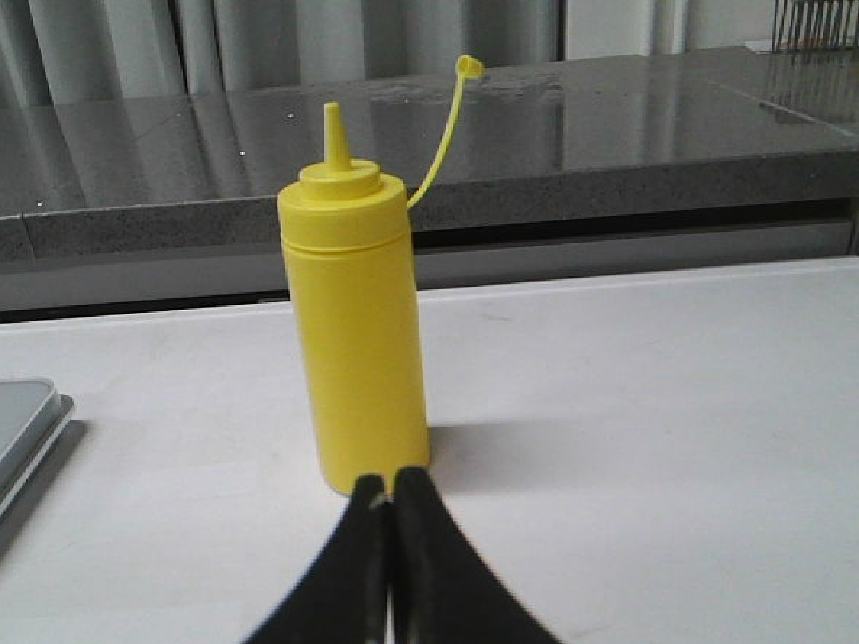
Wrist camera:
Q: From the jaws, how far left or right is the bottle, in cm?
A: left by 2.5
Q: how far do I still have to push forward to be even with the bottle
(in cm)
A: 21.9
